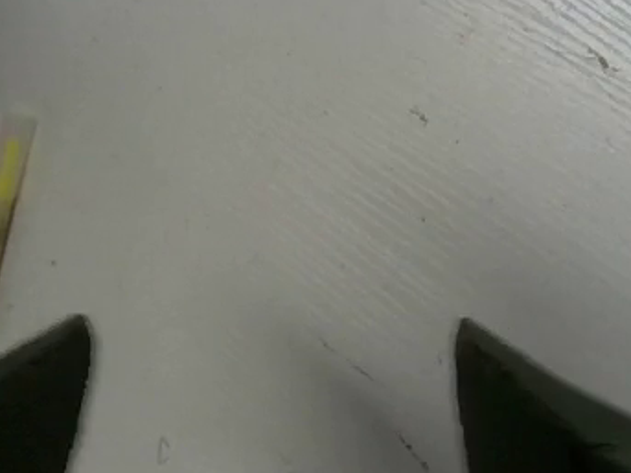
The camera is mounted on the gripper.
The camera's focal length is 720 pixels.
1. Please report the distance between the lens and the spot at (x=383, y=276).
26.9cm or so.
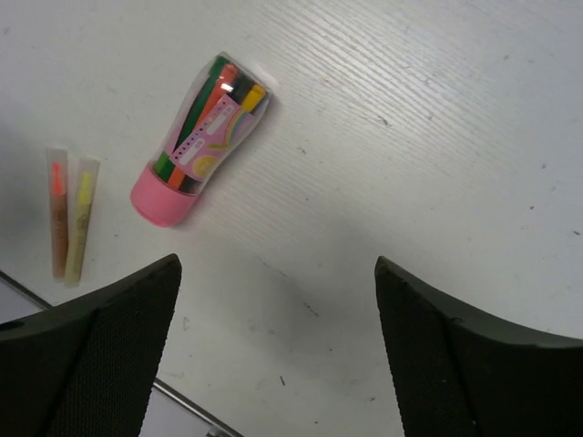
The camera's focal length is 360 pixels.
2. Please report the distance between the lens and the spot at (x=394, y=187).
25.8cm or so.
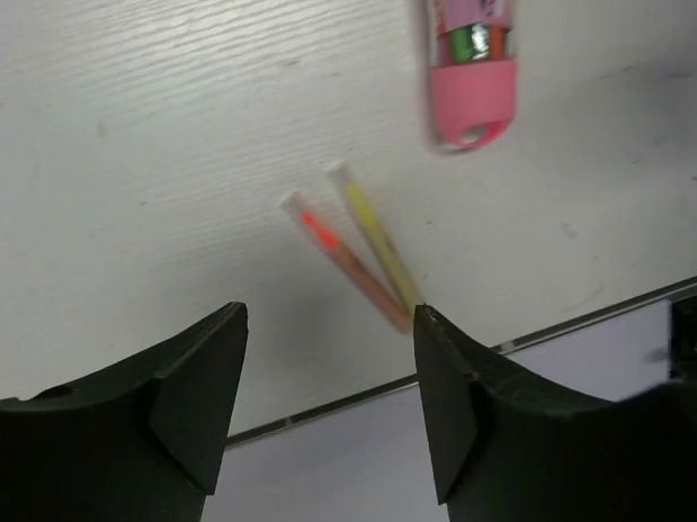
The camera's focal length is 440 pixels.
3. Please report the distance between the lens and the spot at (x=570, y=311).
31.1cm or so.
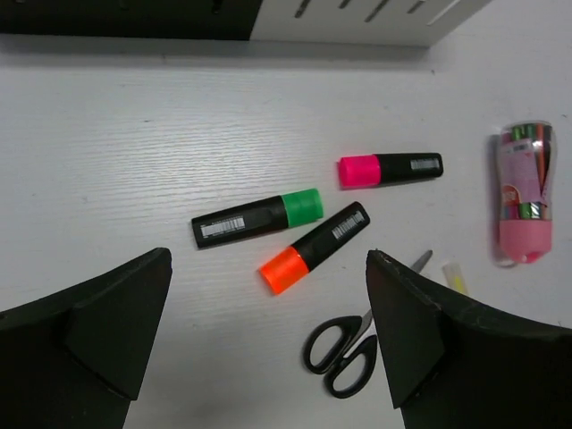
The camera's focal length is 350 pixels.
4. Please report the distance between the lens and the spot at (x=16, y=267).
24.0cm or so.
